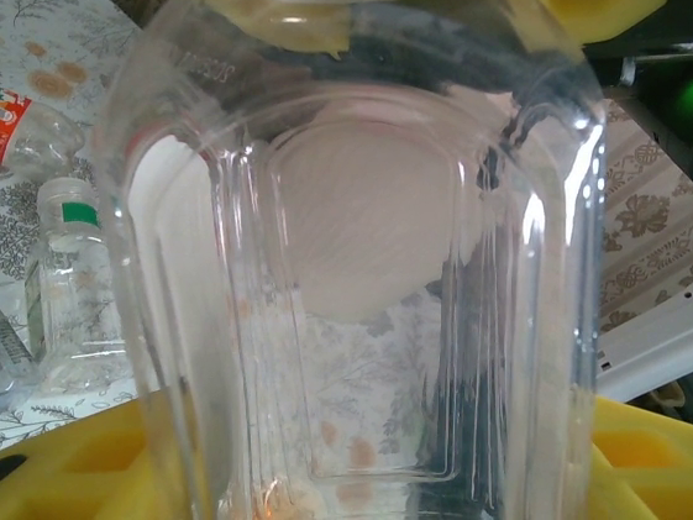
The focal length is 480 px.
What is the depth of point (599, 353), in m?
0.422
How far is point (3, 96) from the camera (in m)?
0.368
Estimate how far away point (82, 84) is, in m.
0.519
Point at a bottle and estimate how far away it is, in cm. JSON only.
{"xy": [16, 131], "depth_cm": 36.5}
